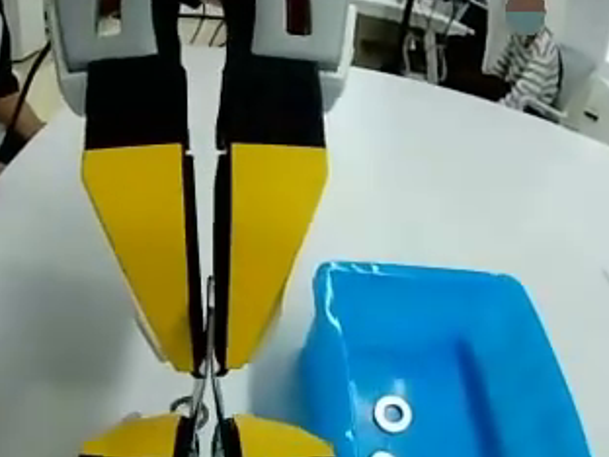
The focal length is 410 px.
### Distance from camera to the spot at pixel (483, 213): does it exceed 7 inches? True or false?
True

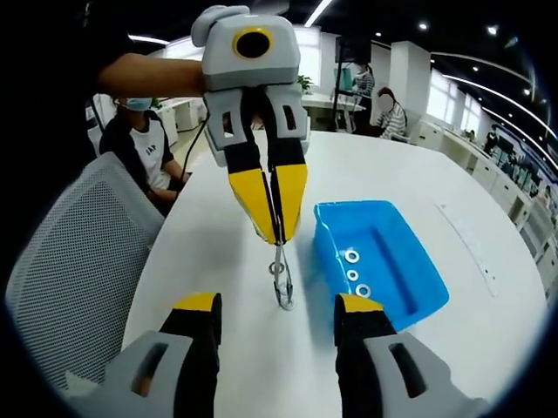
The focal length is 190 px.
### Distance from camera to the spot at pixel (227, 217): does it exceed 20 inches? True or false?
False

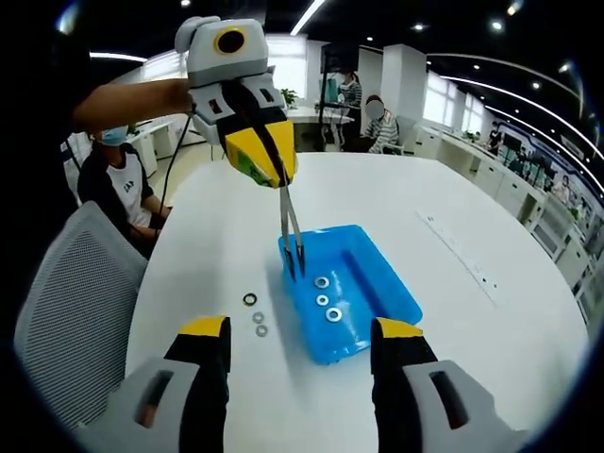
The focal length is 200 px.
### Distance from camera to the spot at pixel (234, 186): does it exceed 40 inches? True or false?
False

